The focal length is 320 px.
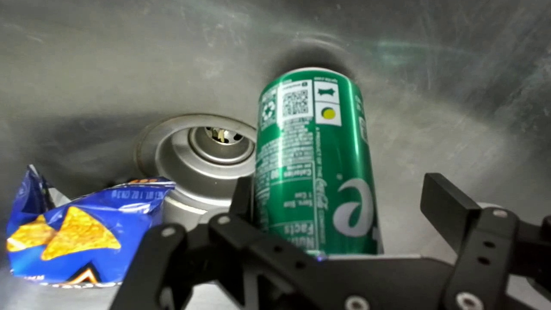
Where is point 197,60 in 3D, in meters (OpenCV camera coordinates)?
(-0.040, -0.047, 0.159)

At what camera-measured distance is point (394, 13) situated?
0.137 m

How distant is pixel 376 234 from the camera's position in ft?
0.430

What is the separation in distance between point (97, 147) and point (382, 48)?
181 mm

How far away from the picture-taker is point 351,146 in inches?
5.47

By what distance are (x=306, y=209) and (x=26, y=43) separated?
158 mm

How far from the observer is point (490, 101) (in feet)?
0.539

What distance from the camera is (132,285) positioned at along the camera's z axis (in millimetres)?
85

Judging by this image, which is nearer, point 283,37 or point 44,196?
point 283,37

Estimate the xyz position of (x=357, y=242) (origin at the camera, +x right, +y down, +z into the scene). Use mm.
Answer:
(31, 34, 124)

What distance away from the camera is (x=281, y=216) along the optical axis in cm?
12.9

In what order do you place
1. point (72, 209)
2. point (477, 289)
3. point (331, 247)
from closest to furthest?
point (477, 289), point (331, 247), point (72, 209)

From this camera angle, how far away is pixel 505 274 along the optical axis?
8.0 cm

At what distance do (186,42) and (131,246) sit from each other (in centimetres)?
13.0

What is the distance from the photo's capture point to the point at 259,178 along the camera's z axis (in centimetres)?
14.5

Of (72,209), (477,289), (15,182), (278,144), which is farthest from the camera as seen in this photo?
(15,182)

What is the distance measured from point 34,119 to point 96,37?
0.257 ft

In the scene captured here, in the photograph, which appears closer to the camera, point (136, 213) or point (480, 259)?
point (480, 259)

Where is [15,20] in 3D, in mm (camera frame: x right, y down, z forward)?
(-122, -63, 148)

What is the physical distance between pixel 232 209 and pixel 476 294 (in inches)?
3.31

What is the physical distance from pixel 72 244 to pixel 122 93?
0.099m

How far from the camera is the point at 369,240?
127mm

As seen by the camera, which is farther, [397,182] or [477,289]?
[397,182]
